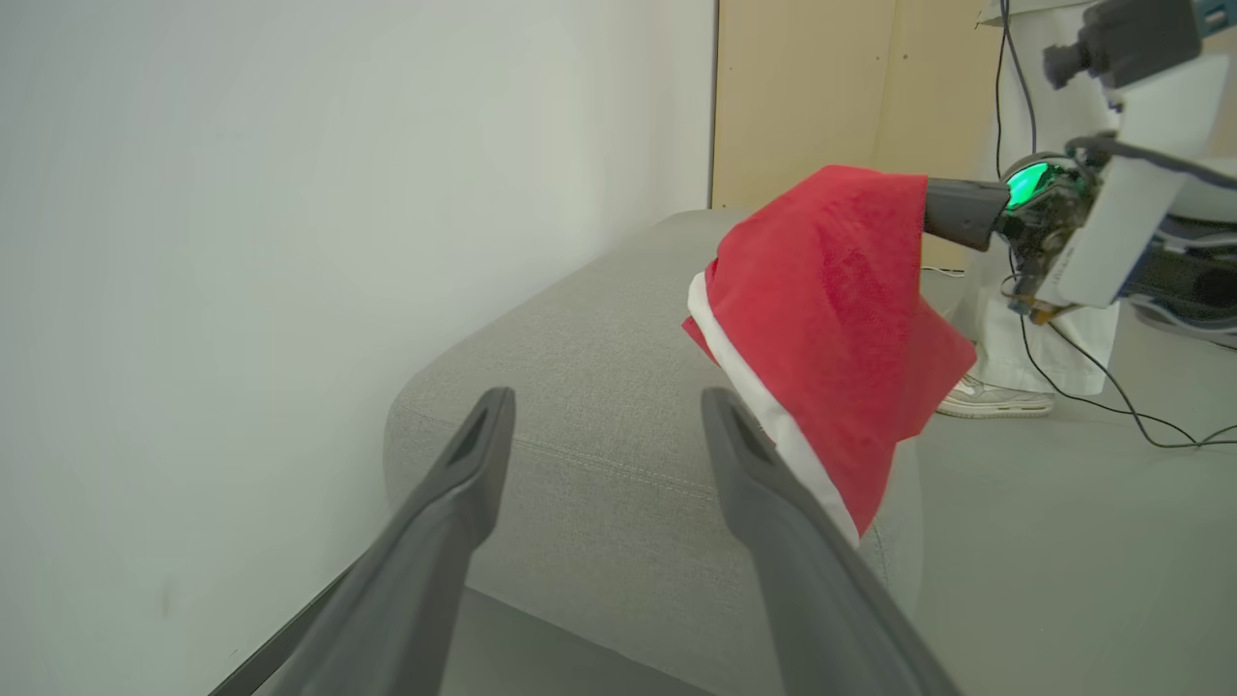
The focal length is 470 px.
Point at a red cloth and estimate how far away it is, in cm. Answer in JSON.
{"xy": [856, 356], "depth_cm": 22.0}
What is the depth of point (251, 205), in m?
0.469
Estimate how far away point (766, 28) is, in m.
1.429
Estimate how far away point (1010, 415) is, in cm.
90.6
